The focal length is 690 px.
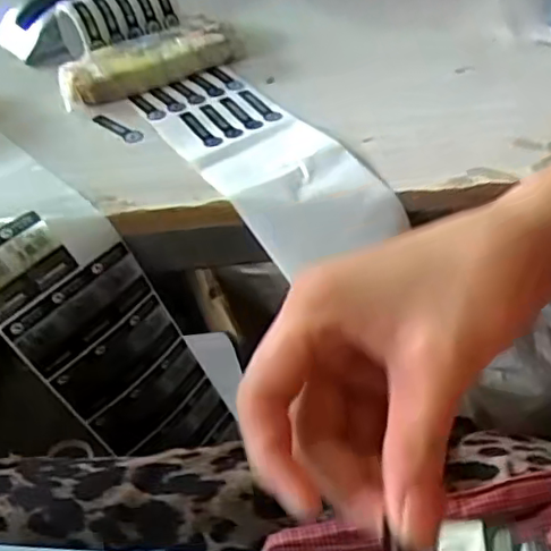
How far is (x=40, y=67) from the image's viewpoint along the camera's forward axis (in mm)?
622

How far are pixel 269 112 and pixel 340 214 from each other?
12.2 cm

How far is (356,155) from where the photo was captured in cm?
50.4

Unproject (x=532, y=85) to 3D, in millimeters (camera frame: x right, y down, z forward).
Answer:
(218, -161, 578)

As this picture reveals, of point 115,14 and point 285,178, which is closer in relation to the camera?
point 285,178

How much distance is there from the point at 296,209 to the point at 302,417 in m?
0.24

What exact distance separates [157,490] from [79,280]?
6.48 inches

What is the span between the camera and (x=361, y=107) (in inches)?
21.70

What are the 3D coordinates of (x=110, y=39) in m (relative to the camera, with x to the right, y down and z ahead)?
(-0.147, -0.211, 0.607)

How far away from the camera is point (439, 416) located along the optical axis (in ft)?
0.76

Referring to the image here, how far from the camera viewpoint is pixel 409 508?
22.7 centimetres

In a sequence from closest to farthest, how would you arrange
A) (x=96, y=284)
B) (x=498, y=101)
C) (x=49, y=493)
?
(x=49, y=493), (x=96, y=284), (x=498, y=101)

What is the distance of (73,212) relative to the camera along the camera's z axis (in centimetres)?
48.3

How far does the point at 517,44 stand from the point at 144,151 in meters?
0.35

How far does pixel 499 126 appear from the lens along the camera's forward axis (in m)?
0.53

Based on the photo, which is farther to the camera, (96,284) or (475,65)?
(475,65)

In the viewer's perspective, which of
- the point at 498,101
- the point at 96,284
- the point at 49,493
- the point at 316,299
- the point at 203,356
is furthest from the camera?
the point at 203,356

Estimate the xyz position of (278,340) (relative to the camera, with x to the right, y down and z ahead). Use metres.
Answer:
(0.001, 0.023, 0.244)

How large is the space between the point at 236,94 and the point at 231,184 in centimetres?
12.7

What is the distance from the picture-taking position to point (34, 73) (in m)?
0.62

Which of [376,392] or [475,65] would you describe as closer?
[376,392]

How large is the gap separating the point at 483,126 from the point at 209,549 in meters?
0.37

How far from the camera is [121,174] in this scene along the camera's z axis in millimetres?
507
